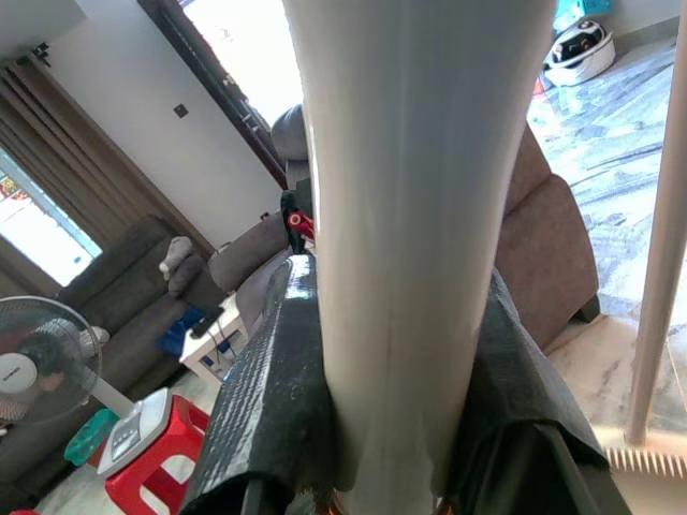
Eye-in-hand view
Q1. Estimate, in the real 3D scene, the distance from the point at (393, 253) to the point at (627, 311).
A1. Roughly 1.206 m.

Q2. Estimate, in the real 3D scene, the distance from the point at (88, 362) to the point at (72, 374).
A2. Roughly 0.045 m.

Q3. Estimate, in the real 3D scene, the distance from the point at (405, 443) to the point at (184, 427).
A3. Roughly 1.268 m.

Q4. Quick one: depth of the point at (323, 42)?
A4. Roughly 0.054 m.

